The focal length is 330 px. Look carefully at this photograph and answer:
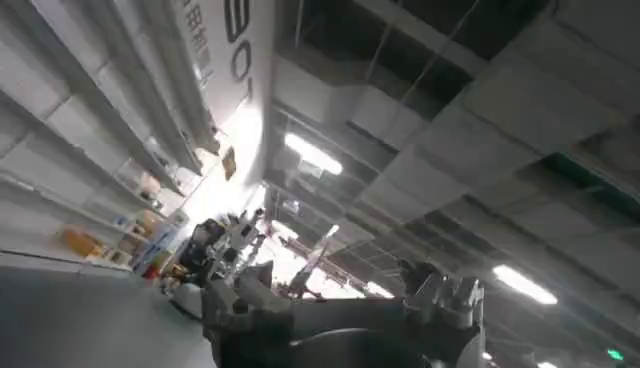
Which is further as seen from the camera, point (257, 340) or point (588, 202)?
point (588, 202)

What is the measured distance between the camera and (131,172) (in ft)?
8.716

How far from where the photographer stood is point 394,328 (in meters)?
0.133

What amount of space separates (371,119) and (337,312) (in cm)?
446.7

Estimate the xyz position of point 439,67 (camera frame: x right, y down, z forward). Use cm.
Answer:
(124.8, -129.4, 346.2)

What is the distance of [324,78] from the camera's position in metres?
4.218

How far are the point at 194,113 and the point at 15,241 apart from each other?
5.171ft

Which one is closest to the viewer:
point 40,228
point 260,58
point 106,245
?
point 40,228

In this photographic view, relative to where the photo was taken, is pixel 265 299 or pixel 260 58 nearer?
pixel 265 299

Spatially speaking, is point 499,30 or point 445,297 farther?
point 499,30

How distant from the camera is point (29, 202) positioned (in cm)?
187.1

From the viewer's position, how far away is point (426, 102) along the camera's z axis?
12.667 feet

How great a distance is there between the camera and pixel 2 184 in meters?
1.668

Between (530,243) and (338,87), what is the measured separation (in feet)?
11.097

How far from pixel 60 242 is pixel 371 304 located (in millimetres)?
2838

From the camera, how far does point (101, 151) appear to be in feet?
7.250

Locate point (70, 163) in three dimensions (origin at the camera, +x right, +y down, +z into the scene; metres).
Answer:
(-1.586, -0.160, 2.026)

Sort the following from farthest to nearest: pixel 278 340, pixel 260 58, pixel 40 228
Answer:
1. pixel 260 58
2. pixel 40 228
3. pixel 278 340

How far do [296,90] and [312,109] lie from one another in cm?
35.9

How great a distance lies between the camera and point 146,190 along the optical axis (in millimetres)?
3003

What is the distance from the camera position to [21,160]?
5.588 ft

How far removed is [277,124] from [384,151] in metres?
2.066

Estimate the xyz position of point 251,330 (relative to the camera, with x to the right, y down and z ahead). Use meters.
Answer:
(-0.028, 0.055, 0.127)
